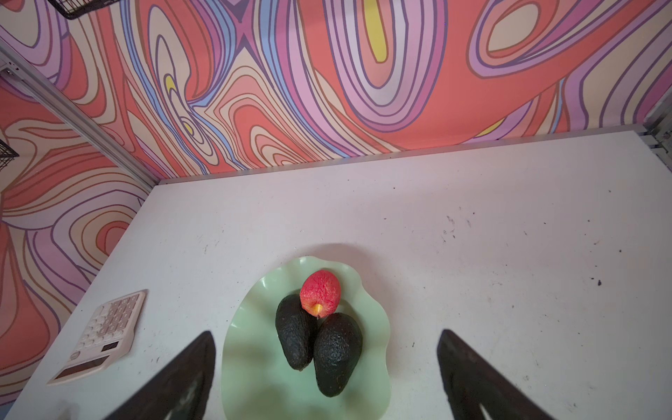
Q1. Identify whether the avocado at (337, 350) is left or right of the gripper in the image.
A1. Right, judging by the image.

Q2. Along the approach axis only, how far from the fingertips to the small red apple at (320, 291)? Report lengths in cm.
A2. Close to 17.1 cm.

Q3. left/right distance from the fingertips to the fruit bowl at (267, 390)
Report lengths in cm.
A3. Best guess: 7.5 cm left.

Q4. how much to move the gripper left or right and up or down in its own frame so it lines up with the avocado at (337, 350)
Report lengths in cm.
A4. It's 2.0 cm right and 18.7 cm down.

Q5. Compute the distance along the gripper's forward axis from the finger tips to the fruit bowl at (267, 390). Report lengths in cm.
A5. About 12.4 cm along the axis.

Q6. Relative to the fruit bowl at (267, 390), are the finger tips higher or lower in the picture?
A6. In the picture, the finger tips appear higher than the fruit bowl at (267, 390).

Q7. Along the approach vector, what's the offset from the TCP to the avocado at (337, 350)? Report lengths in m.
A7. 0.121 m.

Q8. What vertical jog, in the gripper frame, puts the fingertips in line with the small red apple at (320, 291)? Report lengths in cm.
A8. Shift 14.5 cm down.

